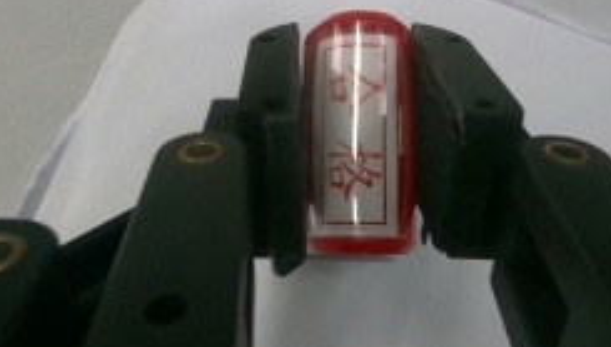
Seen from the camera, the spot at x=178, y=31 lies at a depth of 0.138 m.
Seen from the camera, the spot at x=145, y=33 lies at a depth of 0.138 m.
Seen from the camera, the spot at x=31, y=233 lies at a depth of 0.067 m.
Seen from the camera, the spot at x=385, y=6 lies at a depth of 0.140 m.
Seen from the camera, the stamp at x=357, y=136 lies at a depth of 0.102 m.
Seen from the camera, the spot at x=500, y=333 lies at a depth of 0.131 m.
